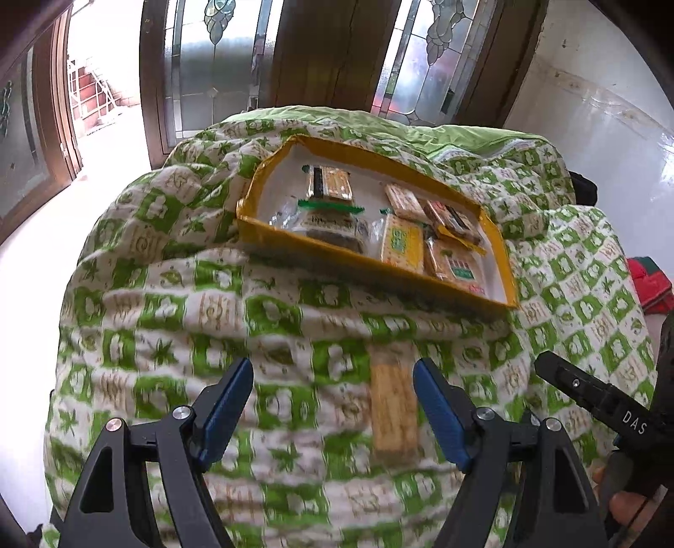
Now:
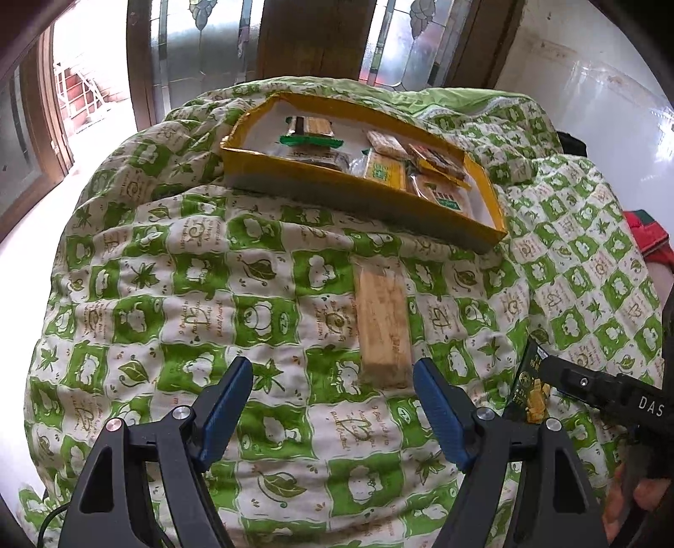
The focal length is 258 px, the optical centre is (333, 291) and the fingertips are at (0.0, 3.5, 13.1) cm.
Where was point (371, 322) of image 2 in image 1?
[385, 414]
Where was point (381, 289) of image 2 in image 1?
[395, 381]
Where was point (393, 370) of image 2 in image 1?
[400, 454]
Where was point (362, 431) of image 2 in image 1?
[370, 505]
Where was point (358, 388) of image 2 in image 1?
[368, 467]
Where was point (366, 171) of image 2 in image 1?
[384, 240]
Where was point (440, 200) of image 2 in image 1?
[455, 270]
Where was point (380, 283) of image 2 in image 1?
[394, 374]
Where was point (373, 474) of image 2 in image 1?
[377, 536]
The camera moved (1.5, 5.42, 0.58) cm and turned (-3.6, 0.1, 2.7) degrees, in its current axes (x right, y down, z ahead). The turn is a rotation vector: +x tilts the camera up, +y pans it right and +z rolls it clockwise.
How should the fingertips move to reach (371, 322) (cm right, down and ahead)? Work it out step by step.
Same point in image 1: (385, 414)
Lens distortion: too large to triangulate
Depth by eye ≈ 16.5 cm
Right of the camera = (x - centre x) × depth / focal length = (371 - 333) × 16.5 / 258 = 2.4 cm
Down from the camera = (y - centre y) × depth / focal length = (322 - 291) × 16.5 / 258 = 2.0 cm
Offset = (right, down, depth) - fingertips = (2.4, 2.0, 16.5) - (0.0, 3.5, 13.1) = (2.4, -1.5, 3.4) cm
Between the fingers? no
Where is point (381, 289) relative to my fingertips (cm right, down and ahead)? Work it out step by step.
Same point in image 1: (395, 381)
Lens distortion: too large to triangulate
Depth by eye ≈ 17.8 cm
Right of the camera = (x - centre x) × depth / focal length = (381 - 333) × 17.8 / 258 = 3.3 cm
Down from the camera = (y - centre y) × depth / focal length = (289 - 291) × 17.8 / 258 = -0.1 cm
Offset = (right, down, depth) - fingertips = (3.3, -0.1, 17.8) - (0.0, 3.5, 13.1) = (3.3, -3.6, 4.7) cm
Between the fingers? no
